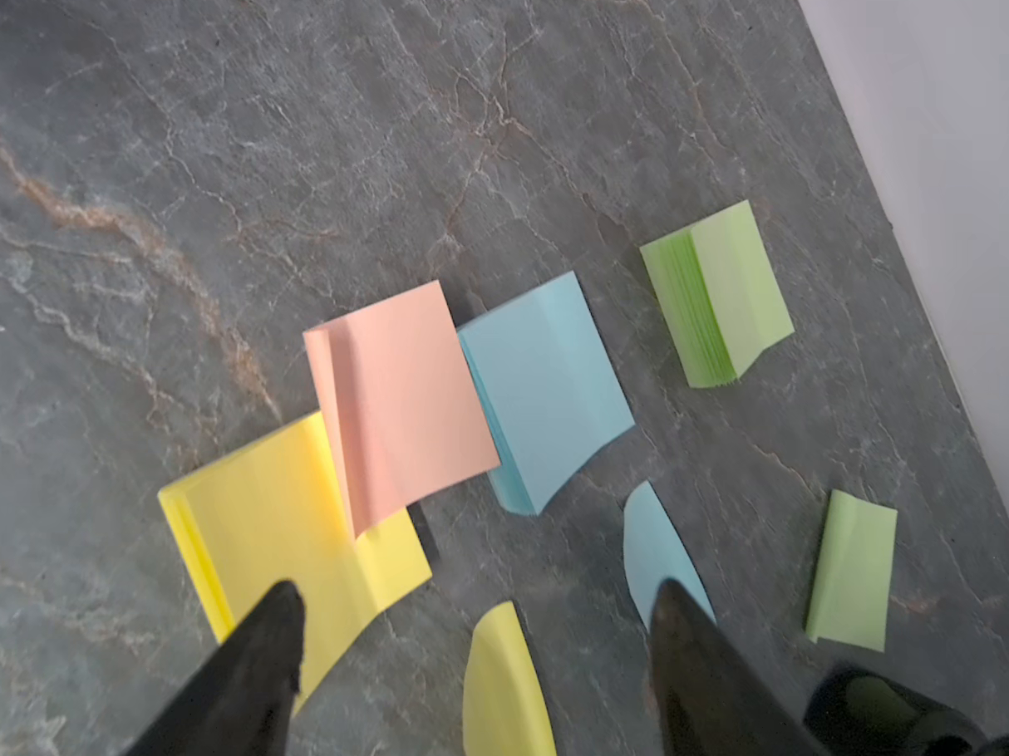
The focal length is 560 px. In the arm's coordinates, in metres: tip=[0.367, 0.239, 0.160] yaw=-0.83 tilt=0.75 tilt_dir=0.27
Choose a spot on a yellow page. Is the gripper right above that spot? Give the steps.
Yellow page: pixel (507, 696)
Spot straight below the gripper: (346, 506)
Offset right in the picture ≈ 0.077 m
Offset up in the picture ≈ -0.080 m
Picture right, in the arm's axes = (cos(yaw), sin(yaw)) = (cos(-0.83), sin(-0.83)) = (0.675, -0.738)
Picture up, in the arm's axes = (-sin(yaw), cos(yaw)) = (0.738, 0.675)
Move = offset right × picture right + offset up × picture up = 0.077 × (0.675, -0.738) + (-0.080) × (0.738, 0.675) = (-0.007, -0.111) m
New position = tip + move = (0.367, 0.239) + (-0.007, -0.111) = (0.360, 0.128) m
Distance to move = √((-0.007)² + (-0.111)²) = 0.111 m
Lined up (within 0.02 m)? 0.111 ≥ 0.02, so no
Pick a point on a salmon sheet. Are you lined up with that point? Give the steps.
Salmon sheet: pixel (403, 401)
Spot straight below the gripper: (346, 506)
Offset right in the picture ≈ 0.022 m
Offset up in the picture ≈ 0.036 m
Picture right, in the arm's axes = (cos(yaw), sin(yaw)) = (cos(-0.83), sin(-0.83)) = (0.675, -0.738)
Picture up, in the arm's axes = (-sin(yaw), cos(yaw)) = (0.738, 0.675)
Move = offset right × picture right + offset up × picture up = 0.022 × (0.675, -0.738) + 0.036 × (0.738, 0.675) = (0.041, 0.008) m
New position = tip + move = (0.367, 0.239) + (0.041, 0.008) = (0.408, 0.247) m
Distance to move = √(0.041² + 0.008²) = 0.042 m
Lined up (within 0.02 m)? 0.042 ≥ 0.02, so no
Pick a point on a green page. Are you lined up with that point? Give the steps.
Green page: pixel (852, 569)
Spot straight below the gripper: (346, 506)
Offset right in the picture ≈ 0.293 m
Offset up in the picture ≈ -0.048 m
Picture right, in the arm's axes = (cos(yaw), sin(yaw)) = (cos(-0.83), sin(-0.83)) = (0.675, -0.738)
Picture up, in the arm's axes = (-sin(yaw), cos(yaw)) = (0.738, 0.675)
Move = offset right × picture right + offset up × picture up = 0.293 × (0.675, -0.738) + (-0.048) × (0.738, 0.675) = (0.162, -0.249) m
New position = tip + move = (0.367, 0.239) + (0.162, -0.249) = (0.529, -0.010) m
Distance to move = √(0.162² + (-0.249)²) = 0.297 m
Lined up (within 0.02 m)? 0.297 ≥ 0.02, so no
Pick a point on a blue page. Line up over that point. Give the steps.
Blue page: pixel (652, 540)
Spot straight below the gripper: (346, 506)
Offset right in the picture ≈ 0.156 m
Offset up in the picture ≈ -0.025 m
Picture right, in the arm's axes = (cos(yaw), sin(yaw)) = (cos(-0.83), sin(-0.83)) = (0.675, -0.738)
Picture up, in the arm's axes = (-sin(yaw), cos(yaw)) = (0.738, 0.675)
Move = offset right × picture right + offset up × picture up = 0.156 × (0.675, -0.738) + (-0.025) × (0.738, 0.675) = (0.087, -0.132) m
New position = tip + move = (0.367, 0.239) + (0.087, -0.132) = (0.454, 0.107) m
Distance to move = √(0.087² + (-0.132)²) = 0.158 m
Already lined up (within 0.02 m)? 0.158 ≥ 0.02, so no
